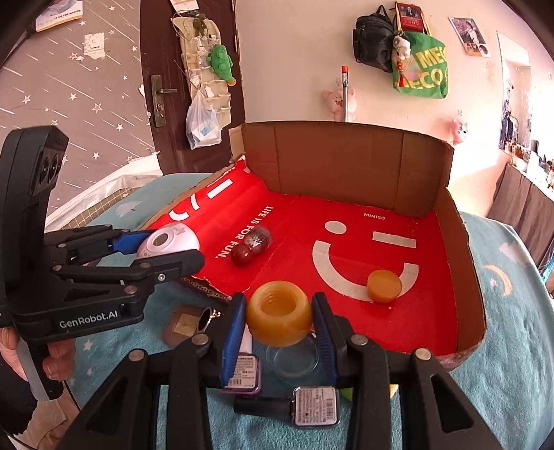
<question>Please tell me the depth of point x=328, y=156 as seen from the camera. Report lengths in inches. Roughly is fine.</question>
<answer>13in.</answer>
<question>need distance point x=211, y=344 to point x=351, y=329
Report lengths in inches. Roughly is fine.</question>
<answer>2in.</answer>
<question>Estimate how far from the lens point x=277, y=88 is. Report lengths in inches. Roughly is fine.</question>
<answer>49in.</answer>
